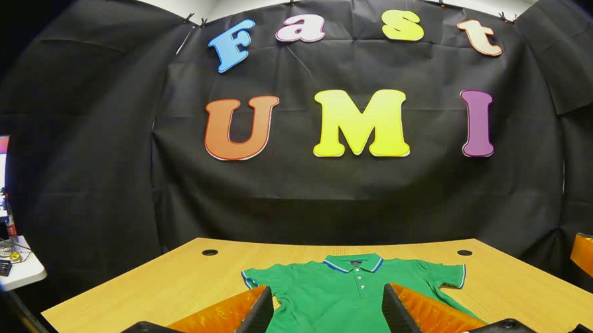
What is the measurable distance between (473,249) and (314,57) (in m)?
0.96

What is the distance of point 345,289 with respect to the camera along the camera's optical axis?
0.37m

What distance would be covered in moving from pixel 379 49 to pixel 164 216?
1.14 meters

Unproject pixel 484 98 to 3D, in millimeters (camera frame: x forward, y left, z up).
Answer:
(514, -657, 318)

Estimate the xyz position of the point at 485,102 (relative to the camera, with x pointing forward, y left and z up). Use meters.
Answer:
(0.515, -0.658, 0.300)

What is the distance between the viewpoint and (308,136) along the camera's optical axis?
0.72 metres

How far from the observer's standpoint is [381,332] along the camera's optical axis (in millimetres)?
210

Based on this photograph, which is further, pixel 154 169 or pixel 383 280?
pixel 154 169

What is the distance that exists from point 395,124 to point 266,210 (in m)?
0.56

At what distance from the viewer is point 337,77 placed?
702mm

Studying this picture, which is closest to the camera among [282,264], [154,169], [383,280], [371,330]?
[371,330]

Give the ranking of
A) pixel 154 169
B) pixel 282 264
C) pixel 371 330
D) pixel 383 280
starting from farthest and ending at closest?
pixel 154 169
pixel 282 264
pixel 383 280
pixel 371 330

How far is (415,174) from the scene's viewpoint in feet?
2.03

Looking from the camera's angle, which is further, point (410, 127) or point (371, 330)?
point (410, 127)

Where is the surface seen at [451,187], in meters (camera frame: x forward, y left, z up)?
(0.585, -0.525, -0.067)

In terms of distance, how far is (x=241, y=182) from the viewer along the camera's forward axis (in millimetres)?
749

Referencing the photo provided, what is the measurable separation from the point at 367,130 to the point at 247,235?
60.6cm

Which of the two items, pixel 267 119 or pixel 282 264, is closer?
pixel 282 264

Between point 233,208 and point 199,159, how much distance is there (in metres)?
0.26

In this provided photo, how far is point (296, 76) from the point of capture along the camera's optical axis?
74.0cm

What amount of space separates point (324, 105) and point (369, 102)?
156 millimetres

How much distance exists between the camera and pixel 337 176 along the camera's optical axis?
0.69m

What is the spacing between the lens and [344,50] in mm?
698
